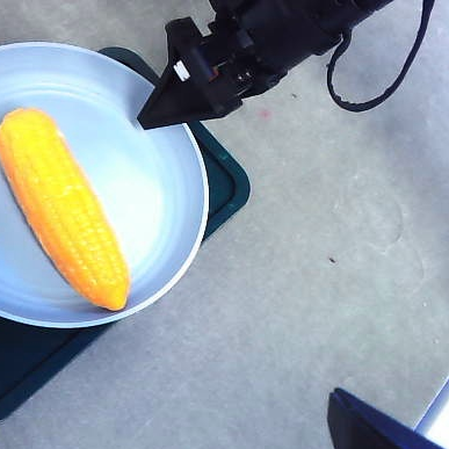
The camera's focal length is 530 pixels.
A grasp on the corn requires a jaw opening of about 4.7 centimeters.
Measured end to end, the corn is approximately 14.5 centimeters.
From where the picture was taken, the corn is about 32.5 centimeters away.
